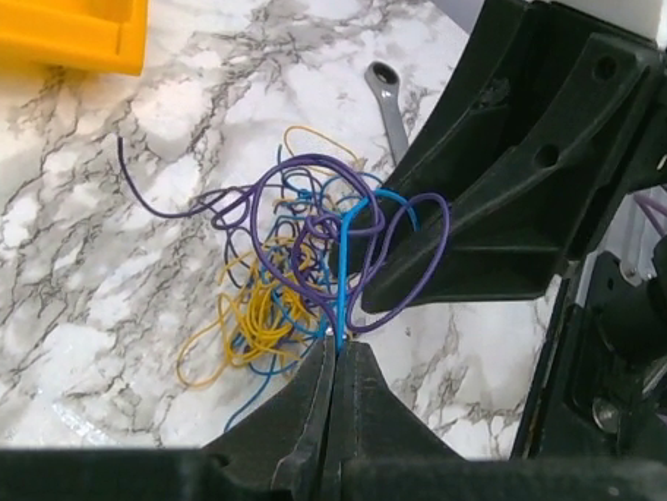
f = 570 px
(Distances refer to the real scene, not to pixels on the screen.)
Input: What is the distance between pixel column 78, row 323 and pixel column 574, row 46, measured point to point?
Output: 27 cm
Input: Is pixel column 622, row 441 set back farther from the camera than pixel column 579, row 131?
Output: yes
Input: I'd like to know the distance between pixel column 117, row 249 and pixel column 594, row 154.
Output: 26 cm
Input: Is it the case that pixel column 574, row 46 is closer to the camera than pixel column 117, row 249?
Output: yes
